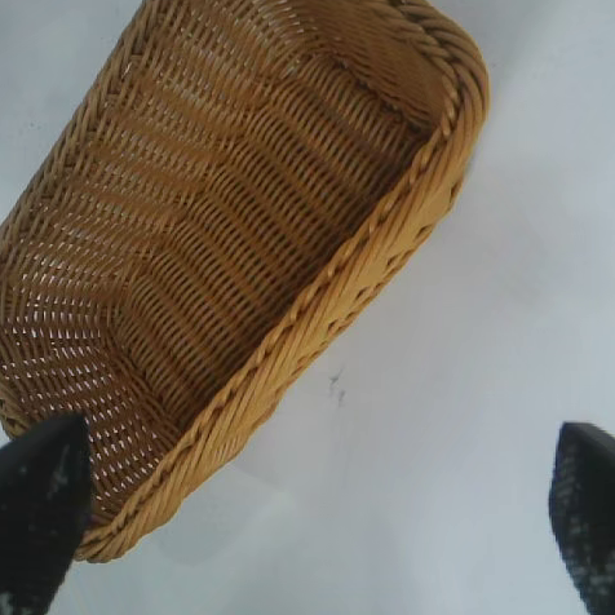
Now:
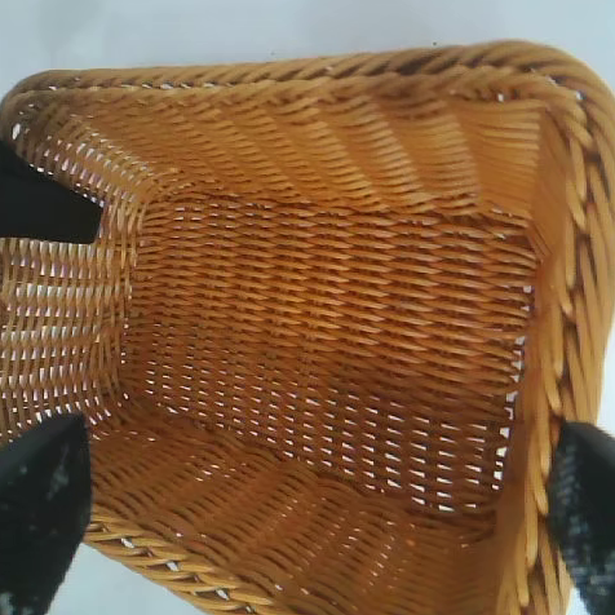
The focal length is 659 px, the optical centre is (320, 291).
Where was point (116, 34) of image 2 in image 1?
hidden
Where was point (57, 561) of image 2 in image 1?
on the gripper
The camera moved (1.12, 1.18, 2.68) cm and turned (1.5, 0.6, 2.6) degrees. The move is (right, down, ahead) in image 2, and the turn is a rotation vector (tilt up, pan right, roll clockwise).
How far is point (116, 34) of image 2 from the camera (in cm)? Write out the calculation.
Same point in image 1: hidden, so can't triangulate
Depth ≈ 40.1 cm
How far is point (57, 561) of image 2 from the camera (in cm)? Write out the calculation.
Same point in image 1: it moves with the camera, so can't triangulate
Depth ≈ 10.8 cm
